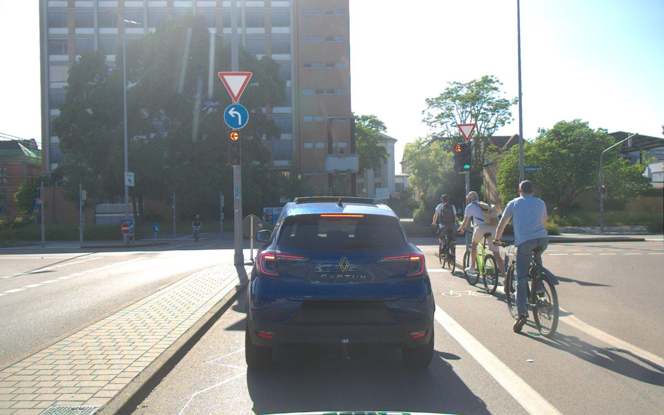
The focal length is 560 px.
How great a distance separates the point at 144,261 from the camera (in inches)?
684

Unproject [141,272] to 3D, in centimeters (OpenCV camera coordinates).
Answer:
(-479, 161, 1369)

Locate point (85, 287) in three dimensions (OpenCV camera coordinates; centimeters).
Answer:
(-507, 160, 1126)

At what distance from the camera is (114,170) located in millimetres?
51444

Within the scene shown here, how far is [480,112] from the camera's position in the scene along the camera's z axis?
2543 inches

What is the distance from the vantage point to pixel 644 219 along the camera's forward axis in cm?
4436

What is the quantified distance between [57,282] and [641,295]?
11793 millimetres

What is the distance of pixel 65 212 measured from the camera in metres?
65.9

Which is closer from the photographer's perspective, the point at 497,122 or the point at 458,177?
the point at 458,177

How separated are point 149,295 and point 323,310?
19.1ft

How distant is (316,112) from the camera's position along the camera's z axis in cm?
7964

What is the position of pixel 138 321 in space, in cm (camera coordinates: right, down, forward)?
(-247, 139, 692)

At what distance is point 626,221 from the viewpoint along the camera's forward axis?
4407 centimetres

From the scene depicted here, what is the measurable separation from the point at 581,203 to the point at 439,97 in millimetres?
20530

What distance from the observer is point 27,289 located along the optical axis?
1132cm

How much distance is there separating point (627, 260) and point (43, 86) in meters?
81.1

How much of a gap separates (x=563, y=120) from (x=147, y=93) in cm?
3652

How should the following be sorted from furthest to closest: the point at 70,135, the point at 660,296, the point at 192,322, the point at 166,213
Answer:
the point at 166,213 > the point at 70,135 > the point at 660,296 > the point at 192,322

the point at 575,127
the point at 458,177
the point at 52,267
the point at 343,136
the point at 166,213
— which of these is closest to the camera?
the point at 52,267

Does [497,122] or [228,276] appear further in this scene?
[497,122]

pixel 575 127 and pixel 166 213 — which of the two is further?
pixel 166 213

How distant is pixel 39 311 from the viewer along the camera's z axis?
8386 millimetres

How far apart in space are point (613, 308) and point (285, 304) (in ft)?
19.9
